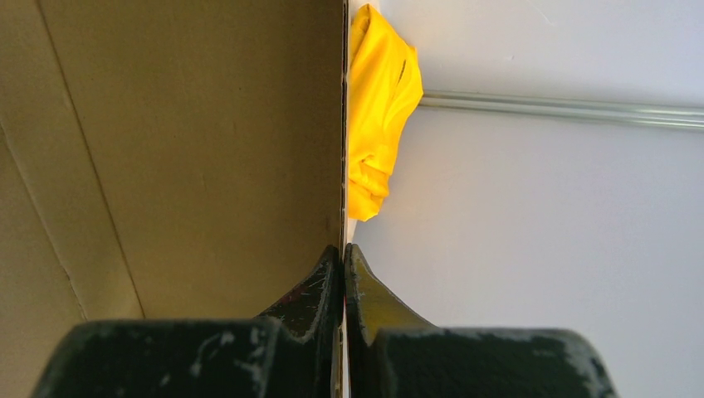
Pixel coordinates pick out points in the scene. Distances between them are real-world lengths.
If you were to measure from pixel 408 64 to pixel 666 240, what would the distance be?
0.499m

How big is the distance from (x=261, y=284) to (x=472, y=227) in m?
0.558

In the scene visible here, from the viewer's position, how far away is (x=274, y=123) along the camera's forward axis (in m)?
0.129

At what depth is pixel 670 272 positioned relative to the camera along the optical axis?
54.5 centimetres

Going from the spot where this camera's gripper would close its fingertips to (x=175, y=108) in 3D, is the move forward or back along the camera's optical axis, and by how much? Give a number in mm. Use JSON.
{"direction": "back", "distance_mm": 20}

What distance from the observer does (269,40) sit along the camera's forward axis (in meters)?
0.120

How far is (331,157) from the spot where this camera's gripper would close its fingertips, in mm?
40

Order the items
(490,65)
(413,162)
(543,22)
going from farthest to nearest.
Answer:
(413,162), (490,65), (543,22)

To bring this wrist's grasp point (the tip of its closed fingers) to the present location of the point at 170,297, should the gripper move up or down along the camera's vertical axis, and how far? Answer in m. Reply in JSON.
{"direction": "down", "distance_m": 0.022}

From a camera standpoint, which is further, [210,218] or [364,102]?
[364,102]

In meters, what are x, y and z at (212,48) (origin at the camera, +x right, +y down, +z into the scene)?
(-0.048, -0.052, 0.121)

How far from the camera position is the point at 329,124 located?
0.424ft

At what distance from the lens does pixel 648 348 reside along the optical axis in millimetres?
515

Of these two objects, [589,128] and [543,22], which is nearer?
[543,22]

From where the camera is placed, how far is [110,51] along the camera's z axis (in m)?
0.124

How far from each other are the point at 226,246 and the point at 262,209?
0.078ft

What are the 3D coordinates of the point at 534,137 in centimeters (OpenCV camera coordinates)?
(35.0, -12.4, 68.7)

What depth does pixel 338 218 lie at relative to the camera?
0.140 m

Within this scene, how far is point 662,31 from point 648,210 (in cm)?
27.3

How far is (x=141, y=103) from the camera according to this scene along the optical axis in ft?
0.424

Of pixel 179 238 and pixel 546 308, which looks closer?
pixel 179 238

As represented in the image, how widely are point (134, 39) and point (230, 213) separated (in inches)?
2.72

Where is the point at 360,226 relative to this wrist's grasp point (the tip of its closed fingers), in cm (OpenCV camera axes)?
(2.0, 2.9, 55.0)

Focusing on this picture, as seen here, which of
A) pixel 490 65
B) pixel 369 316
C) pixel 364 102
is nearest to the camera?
pixel 369 316

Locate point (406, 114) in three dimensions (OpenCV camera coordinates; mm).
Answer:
(100, -160, 664)

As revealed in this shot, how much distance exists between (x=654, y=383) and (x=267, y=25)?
66.9 centimetres

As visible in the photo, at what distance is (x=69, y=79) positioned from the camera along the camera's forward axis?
0.423ft
